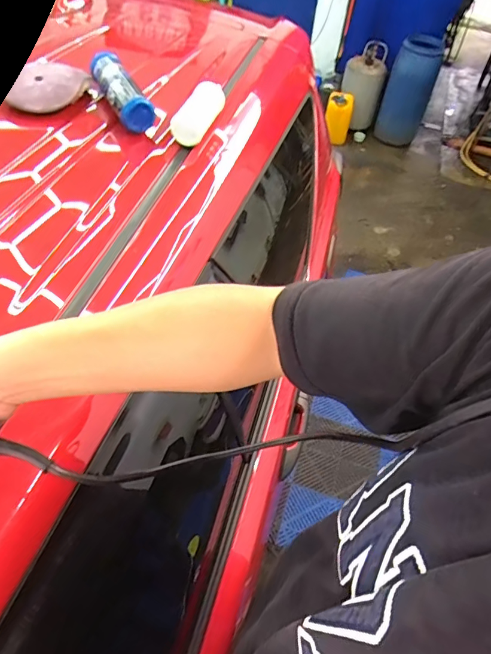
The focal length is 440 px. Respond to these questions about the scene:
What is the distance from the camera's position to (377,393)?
0.995 feet

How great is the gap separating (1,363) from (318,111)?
4.736ft

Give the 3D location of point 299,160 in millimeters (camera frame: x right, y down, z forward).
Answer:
(350, -1069, 2774)

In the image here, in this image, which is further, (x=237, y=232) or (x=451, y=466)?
(x=237, y=232)

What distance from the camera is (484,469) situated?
0.20 m

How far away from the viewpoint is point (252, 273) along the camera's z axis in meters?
2.89

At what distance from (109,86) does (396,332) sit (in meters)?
0.77

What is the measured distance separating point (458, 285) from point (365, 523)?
6.07 inches

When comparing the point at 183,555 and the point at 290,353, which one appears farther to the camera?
the point at 183,555

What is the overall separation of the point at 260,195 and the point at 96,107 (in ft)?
6.22

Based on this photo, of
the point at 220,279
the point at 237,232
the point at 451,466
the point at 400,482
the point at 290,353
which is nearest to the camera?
the point at 451,466

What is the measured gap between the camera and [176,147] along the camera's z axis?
81.2 centimetres

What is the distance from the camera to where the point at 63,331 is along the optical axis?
33.4cm

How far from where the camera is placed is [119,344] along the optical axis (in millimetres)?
342

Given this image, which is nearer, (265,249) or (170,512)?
(170,512)

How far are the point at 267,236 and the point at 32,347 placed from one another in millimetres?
2535

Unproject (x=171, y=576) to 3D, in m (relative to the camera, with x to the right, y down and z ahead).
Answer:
(-0.142, 0.484, 0.855)

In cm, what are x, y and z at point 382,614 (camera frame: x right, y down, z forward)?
(6.2, 13.0, 19.9)

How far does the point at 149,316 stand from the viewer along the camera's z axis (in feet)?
1.14

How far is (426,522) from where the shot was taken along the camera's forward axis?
0.21 metres

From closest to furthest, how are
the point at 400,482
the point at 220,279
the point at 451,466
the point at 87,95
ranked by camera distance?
1. the point at 451,466
2. the point at 400,482
3. the point at 220,279
4. the point at 87,95

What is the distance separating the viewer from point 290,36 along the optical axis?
1.43 metres

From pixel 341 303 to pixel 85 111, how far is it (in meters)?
0.81
